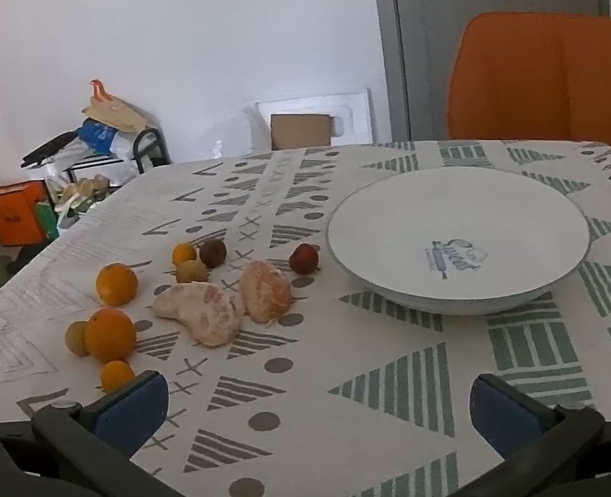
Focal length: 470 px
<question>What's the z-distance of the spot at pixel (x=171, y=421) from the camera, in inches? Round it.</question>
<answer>11</answer>
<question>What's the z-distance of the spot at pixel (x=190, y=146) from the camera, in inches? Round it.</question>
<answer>81</answer>
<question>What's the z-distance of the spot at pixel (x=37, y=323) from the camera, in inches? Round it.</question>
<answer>16</answer>
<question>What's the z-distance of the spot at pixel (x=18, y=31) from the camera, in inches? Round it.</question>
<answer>75</answer>
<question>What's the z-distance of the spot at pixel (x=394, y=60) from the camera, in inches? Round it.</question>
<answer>66</answer>
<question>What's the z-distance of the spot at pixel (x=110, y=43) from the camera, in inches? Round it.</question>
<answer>74</answer>
